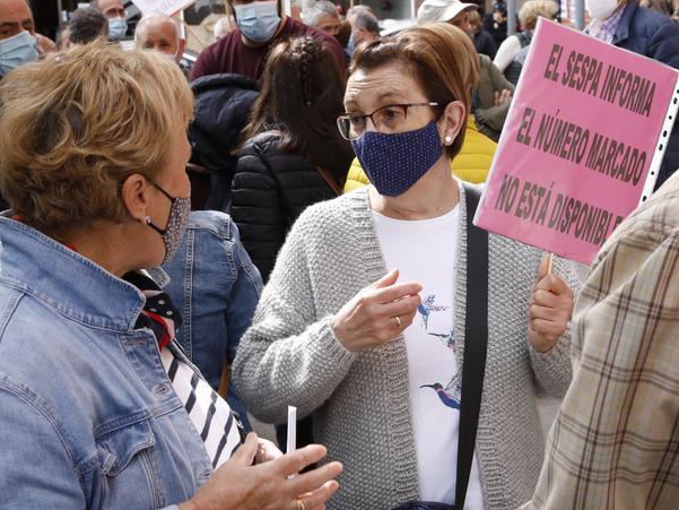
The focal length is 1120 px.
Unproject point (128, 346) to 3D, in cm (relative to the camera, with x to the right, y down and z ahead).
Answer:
(-38, 17, 205)

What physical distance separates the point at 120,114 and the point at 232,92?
293 centimetres

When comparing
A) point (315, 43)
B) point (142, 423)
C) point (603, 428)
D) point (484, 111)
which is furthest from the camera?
point (484, 111)

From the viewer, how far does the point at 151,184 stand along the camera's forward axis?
2.12 meters

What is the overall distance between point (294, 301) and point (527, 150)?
2.28 ft

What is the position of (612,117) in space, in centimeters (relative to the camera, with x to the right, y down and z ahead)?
(65, -33, 266)

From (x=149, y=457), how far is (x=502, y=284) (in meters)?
1.10

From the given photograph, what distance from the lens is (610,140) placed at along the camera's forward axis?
2.67 meters

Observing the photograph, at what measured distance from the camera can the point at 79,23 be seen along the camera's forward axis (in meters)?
8.10

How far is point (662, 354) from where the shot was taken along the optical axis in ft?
5.01

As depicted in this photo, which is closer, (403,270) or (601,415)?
(601,415)

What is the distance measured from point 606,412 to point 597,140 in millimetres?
1218

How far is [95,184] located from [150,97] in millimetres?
203

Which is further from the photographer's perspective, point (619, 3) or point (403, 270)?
point (619, 3)

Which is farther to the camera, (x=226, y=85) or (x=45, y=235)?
(x=226, y=85)

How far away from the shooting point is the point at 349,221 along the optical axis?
9.27 feet

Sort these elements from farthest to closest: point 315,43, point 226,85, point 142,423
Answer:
point 226,85
point 315,43
point 142,423

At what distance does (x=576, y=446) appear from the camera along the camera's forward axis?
63.4 inches

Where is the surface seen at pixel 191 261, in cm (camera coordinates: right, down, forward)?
(-42, 2, 320)

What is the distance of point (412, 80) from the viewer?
2905 mm

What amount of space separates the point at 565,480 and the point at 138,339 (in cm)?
84

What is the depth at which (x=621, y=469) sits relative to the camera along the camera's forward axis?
158cm

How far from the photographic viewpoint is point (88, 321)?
6.52 feet
